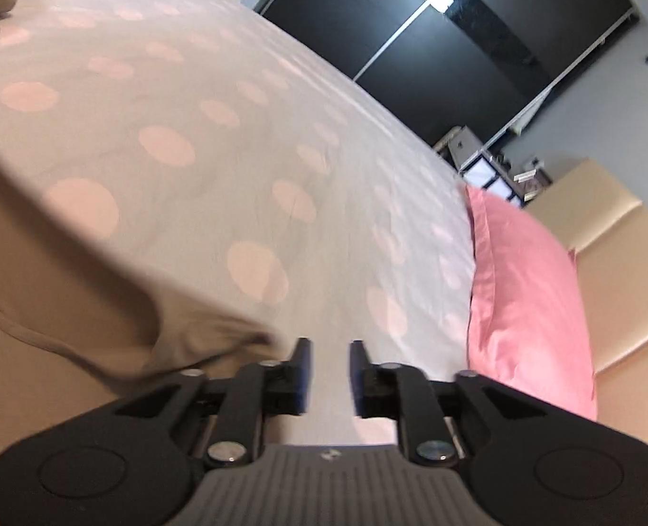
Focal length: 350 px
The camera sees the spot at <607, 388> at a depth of 68 centimetres.
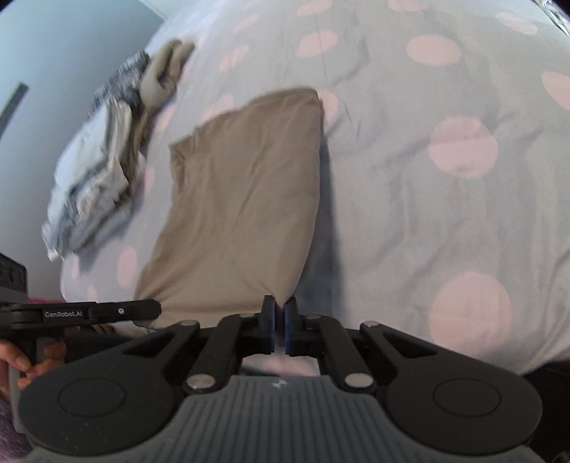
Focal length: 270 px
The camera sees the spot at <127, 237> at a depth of 43 centimetres.
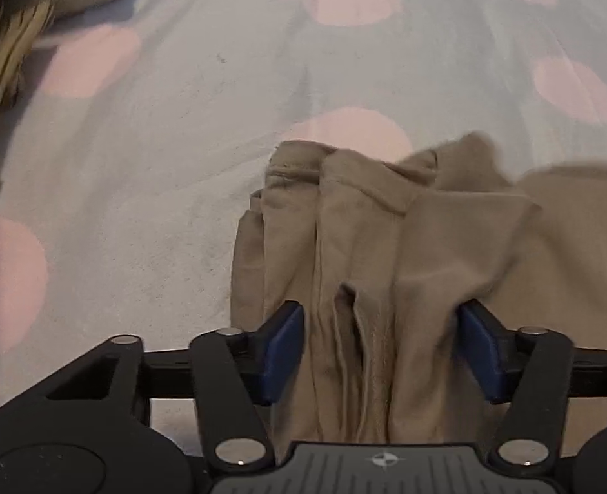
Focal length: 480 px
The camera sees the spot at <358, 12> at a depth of 30 centimetres.
